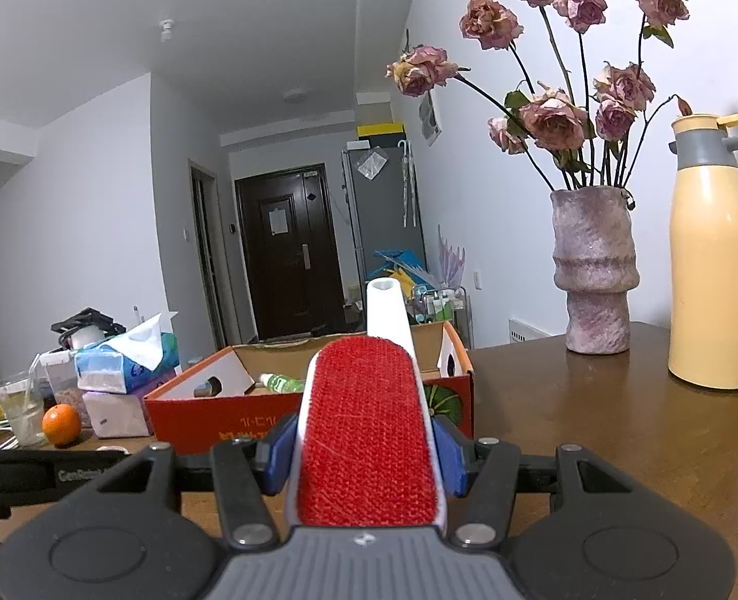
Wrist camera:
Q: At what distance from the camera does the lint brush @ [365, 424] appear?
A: 13 cm
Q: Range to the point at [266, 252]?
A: 471 cm
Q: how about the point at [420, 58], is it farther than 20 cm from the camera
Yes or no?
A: yes
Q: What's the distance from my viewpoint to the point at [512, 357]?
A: 54 cm
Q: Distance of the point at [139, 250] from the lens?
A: 246 cm
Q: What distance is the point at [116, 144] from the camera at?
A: 235 cm
